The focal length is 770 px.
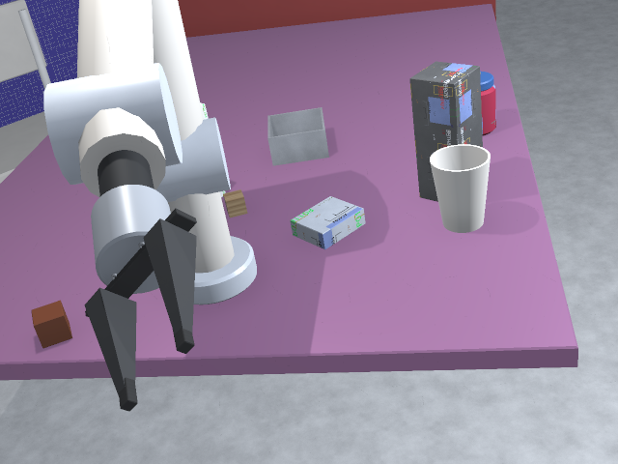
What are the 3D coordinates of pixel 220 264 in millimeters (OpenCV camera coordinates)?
(-114, 42, 989)

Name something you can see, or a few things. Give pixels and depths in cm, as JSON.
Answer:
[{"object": "box", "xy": [327, 222], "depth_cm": 106.7}, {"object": "cube", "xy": [235, 203], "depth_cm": 116.6}, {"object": "cup", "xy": [461, 186], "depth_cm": 99.5}]

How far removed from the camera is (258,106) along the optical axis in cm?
155.5

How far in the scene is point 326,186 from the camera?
1.218 m

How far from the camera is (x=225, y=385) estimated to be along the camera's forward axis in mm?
2052

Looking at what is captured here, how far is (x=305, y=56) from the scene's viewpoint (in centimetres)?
178.2

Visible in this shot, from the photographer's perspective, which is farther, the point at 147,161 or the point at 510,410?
the point at 510,410

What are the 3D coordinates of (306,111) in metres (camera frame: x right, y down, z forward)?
(-0.004, -0.214, 1.364)

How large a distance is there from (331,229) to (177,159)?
1.337ft

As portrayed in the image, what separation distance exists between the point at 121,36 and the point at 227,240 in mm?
357

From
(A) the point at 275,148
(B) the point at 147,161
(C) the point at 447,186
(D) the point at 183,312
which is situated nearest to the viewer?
(D) the point at 183,312

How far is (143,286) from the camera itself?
565 millimetres

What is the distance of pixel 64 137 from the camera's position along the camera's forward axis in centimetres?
64.3

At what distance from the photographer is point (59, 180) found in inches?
54.77

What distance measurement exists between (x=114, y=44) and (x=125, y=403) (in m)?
0.349

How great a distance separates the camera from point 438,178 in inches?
39.66

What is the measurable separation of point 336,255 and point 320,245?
33mm
